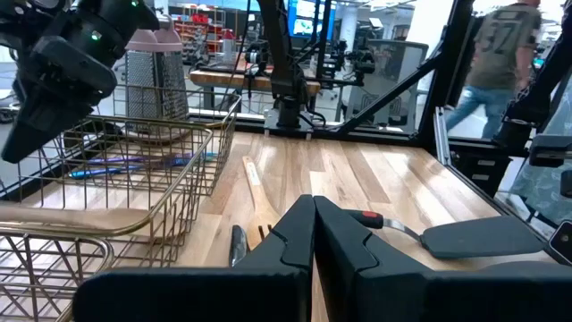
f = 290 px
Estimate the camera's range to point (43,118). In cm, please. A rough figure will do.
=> Approx. 26 centimeters.
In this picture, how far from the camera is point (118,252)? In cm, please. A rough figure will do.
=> Approx. 32 centimeters.
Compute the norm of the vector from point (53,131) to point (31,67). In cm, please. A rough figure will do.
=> Approx. 6 centimeters.
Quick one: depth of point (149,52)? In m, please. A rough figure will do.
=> Approx. 0.58 meters.
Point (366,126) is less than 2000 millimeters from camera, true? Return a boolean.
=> True
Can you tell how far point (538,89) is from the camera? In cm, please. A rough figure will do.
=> Approx. 77 centimeters.
